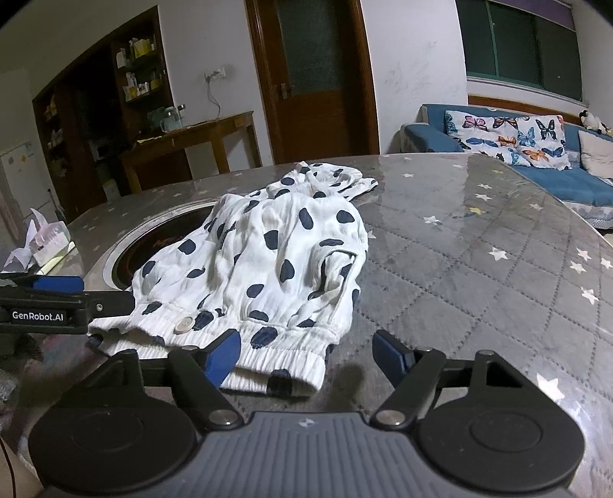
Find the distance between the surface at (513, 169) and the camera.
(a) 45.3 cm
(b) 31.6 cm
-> a
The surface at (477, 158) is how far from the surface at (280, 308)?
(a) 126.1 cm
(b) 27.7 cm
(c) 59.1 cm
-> c
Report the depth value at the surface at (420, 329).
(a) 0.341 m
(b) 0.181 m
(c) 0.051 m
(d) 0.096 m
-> b
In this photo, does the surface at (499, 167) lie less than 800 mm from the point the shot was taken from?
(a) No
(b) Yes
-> b
